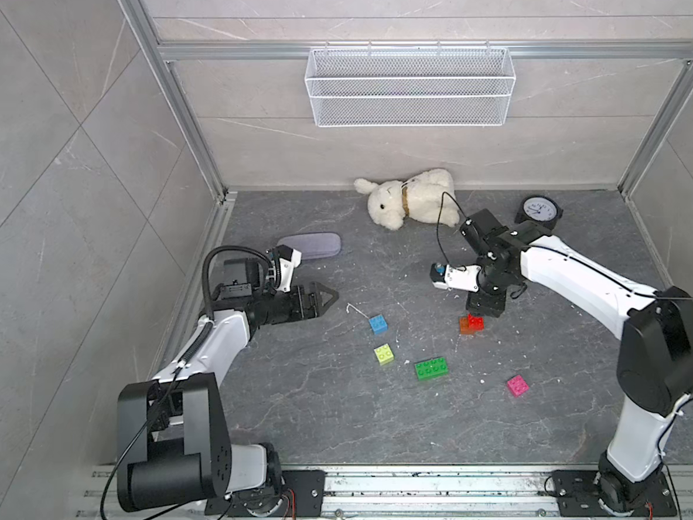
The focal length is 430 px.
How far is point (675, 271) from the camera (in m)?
1.09
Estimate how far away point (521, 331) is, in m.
0.95
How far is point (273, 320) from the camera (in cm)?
76.9
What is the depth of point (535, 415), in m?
0.84
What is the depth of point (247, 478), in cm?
59.7
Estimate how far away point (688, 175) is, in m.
1.03
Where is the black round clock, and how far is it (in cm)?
(539, 214), 113.4 cm
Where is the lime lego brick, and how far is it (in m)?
(384, 353), 0.901 m
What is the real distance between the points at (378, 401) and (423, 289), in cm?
27.8
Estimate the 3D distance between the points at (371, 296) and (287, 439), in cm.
34.4
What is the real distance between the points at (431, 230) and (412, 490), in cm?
60.0
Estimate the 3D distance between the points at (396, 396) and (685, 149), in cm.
89.4
